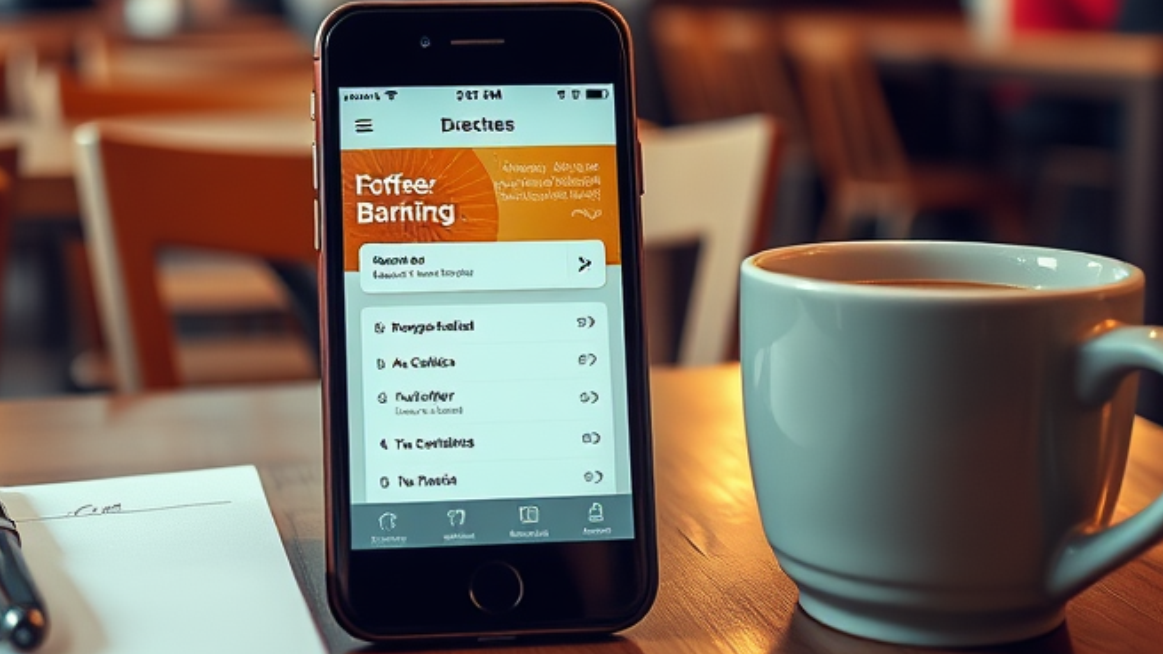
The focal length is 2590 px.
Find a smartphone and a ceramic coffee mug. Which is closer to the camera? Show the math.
Smartphone: at (478, 322), depth ≈ 59.1 cm
Ceramic coffee mug: at (961, 432), depth ≈ 53.6 cm
Compare the depths: 53.6 < 59.1
Closer: ceramic coffee mug
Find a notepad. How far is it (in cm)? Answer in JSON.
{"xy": [112, 640], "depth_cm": 52.4}
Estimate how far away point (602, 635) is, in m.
0.565
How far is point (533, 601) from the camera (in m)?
0.565
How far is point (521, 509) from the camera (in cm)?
57.7
